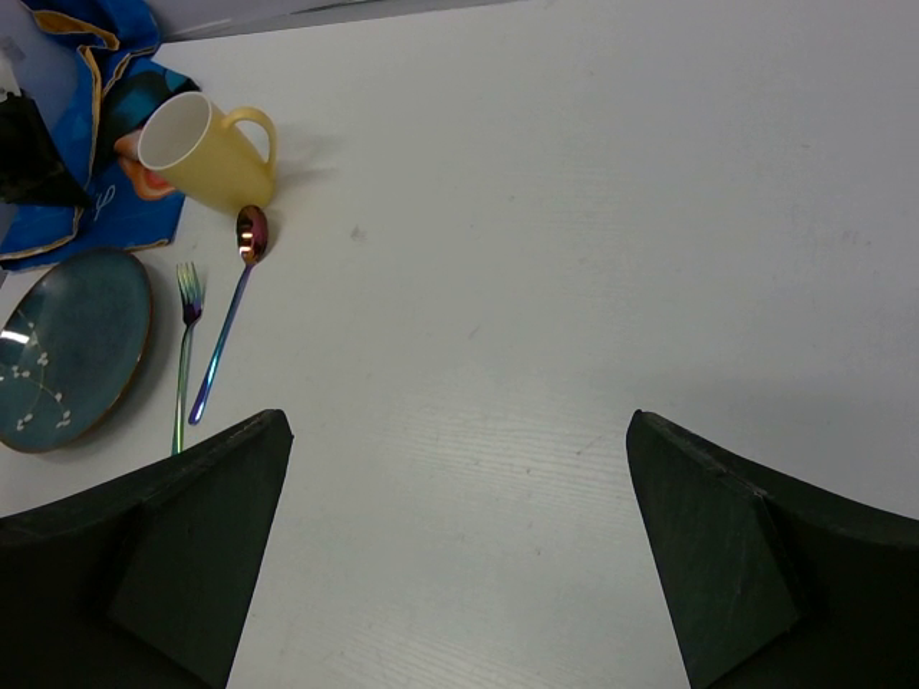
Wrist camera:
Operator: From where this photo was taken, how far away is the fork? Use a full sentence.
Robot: From the lens, the fork is about 52.1 centimetres away.
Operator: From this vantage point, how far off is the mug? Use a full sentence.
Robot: From where the picture was taken, the mug is about 47.1 centimetres away.
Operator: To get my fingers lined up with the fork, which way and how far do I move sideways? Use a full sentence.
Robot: The side-to-side move that centers the gripper on the fork is 25.2 centimetres left.
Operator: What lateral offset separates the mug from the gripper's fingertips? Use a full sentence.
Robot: The lateral move that lines the hand up with the mug is 21.0 centimetres left.
